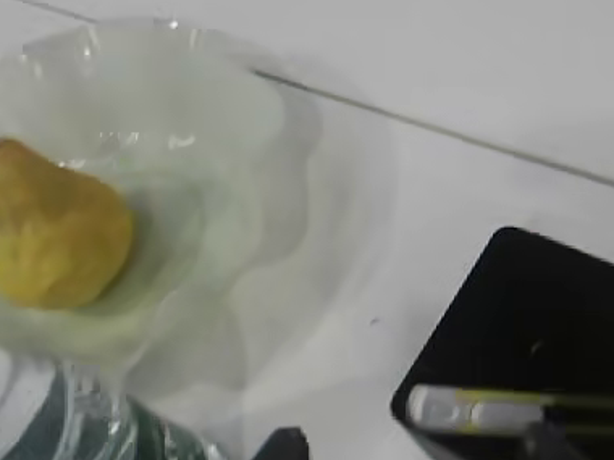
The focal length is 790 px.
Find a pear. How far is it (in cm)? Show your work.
Location: (47, 225)
Edges: (1, 294), (68, 168)
Size in the image = √((68 - 1)² + (294 - 168)²) = 143 px
Physical size ≈ 6.8 cm
Distance = focal length × physical size / size in the image = 790 × 6.8 / 143 = 37.6 cm
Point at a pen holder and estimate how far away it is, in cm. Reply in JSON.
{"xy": [572, 330], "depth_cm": 24.2}
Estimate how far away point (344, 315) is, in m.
0.380
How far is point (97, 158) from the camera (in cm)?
46.2
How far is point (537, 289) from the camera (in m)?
0.251
